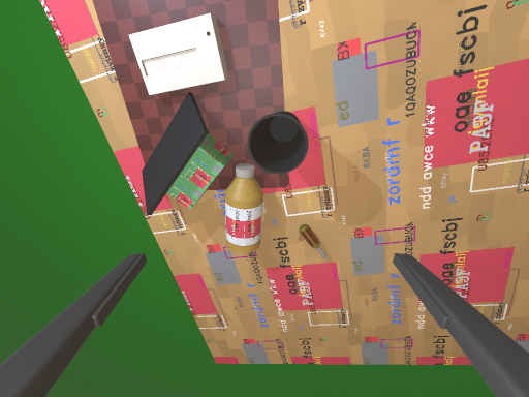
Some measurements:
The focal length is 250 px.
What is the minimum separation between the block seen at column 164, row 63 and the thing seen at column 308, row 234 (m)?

0.27 m

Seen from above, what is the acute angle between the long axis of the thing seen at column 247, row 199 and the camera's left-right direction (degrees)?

87 deg

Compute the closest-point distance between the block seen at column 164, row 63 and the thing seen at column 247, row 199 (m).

0.12 m

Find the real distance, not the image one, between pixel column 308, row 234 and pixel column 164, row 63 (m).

0.35 m

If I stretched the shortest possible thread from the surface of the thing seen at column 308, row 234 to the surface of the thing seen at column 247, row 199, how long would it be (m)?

0.07 m

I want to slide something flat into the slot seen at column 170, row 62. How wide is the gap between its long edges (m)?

0.02 m

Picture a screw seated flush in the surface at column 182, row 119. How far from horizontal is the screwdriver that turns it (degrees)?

39 deg

